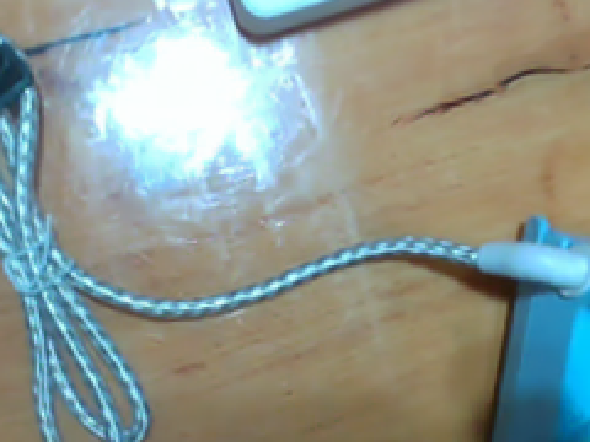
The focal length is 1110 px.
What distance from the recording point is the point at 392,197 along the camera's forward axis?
16.22 inches

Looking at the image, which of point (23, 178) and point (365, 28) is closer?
point (23, 178)

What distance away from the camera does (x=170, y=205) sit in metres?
0.404

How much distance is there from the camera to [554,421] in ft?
1.212

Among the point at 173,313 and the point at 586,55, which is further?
the point at 586,55

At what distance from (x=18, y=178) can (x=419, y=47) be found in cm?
15.2

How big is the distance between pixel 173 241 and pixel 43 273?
5.2 cm

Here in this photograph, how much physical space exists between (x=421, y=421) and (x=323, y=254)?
0.232 ft

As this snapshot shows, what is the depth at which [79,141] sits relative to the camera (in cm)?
40.1

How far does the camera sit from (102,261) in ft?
1.314

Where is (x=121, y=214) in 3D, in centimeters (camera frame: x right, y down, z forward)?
(-6.3, -0.2, 40.2)

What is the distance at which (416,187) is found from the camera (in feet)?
1.355

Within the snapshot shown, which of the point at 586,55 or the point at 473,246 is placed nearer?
the point at 473,246

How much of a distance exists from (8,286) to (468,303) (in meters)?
0.168

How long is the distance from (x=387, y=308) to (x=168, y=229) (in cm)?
8.5

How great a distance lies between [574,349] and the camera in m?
0.370

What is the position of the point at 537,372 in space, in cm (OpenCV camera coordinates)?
(8.1, 5.1, 38.4)

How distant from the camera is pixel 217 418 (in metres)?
0.403

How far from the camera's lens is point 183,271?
40.3 cm

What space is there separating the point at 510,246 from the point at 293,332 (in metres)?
0.084

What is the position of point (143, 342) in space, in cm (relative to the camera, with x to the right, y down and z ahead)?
(-5.5, 4.4, 40.1)
